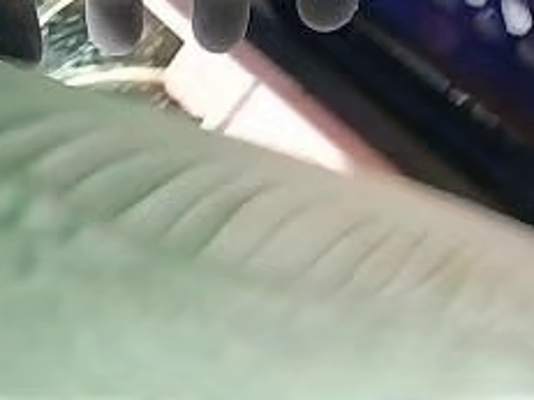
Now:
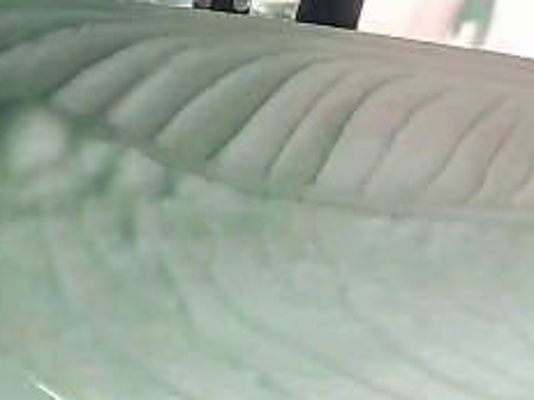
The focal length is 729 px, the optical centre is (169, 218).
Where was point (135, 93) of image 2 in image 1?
moved
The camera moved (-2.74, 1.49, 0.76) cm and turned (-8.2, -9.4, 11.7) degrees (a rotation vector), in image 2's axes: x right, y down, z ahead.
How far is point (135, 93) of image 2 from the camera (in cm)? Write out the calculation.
In image 1: it moved, so can't triangulate
Estimated depth ≈ 10.5 cm
